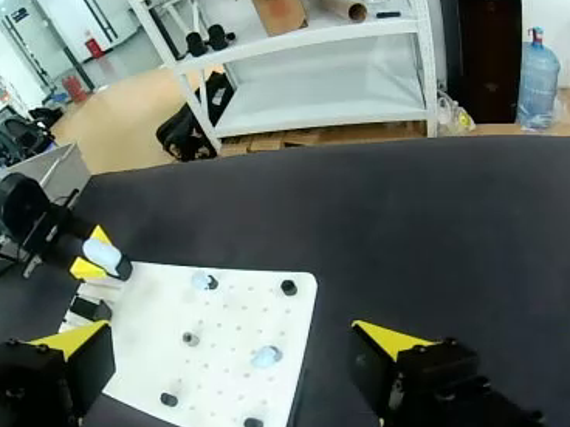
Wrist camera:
The camera is separated from point (510, 290) by 229 mm.
The camera is separated from point (383, 398) by 82 mm.
The camera is separated from point (104, 285) by 350 mm.
The camera is separated from point (79, 101) by 3750 mm.
The camera is separated from point (508, 102) by 1249 mm.
The camera is separated from point (364, 109) by 1471 mm.
Looking through the camera, point (120, 204) is about 458 mm away.
